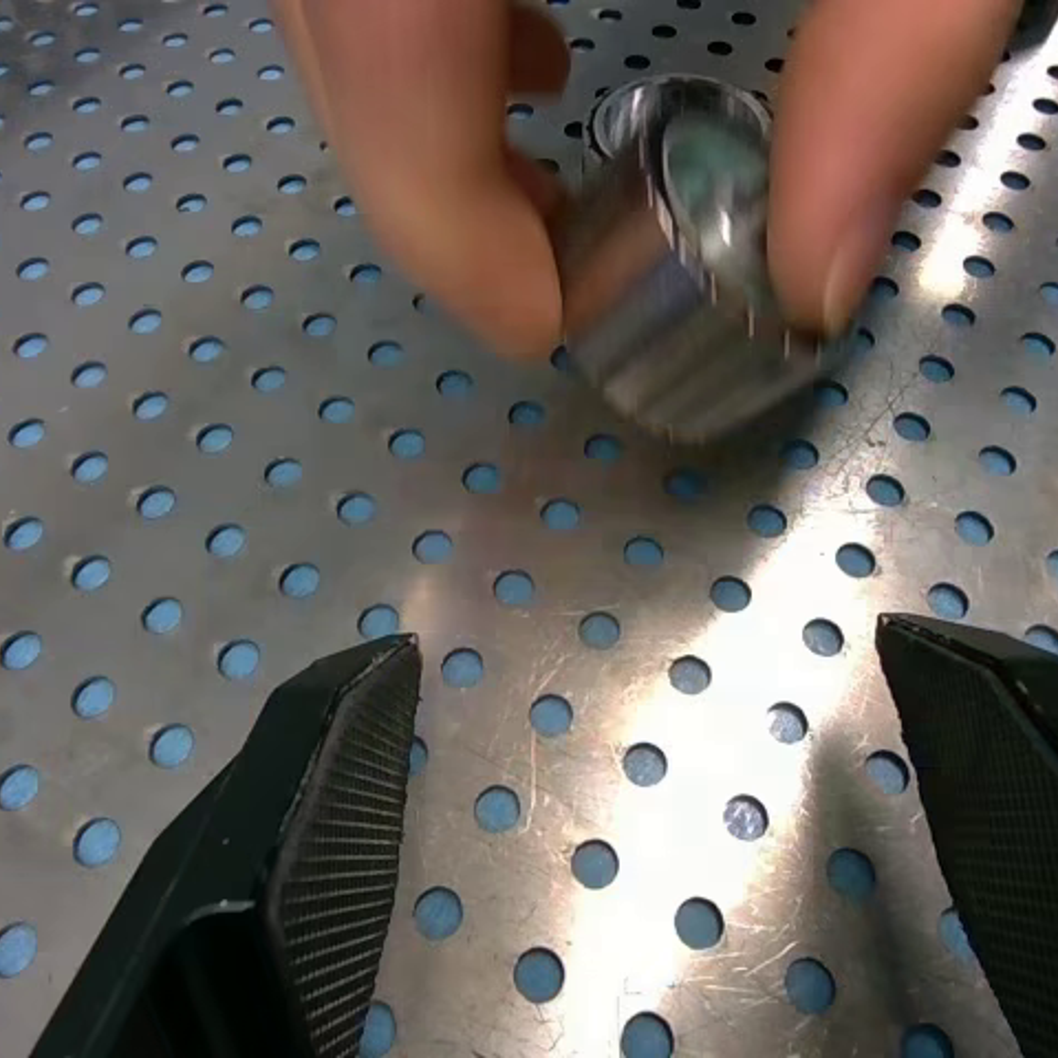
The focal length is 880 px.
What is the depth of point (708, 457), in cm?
15.2
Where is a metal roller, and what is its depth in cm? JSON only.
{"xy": [677, 329], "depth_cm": 11.0}
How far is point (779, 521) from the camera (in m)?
0.15
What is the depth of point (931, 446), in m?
0.15
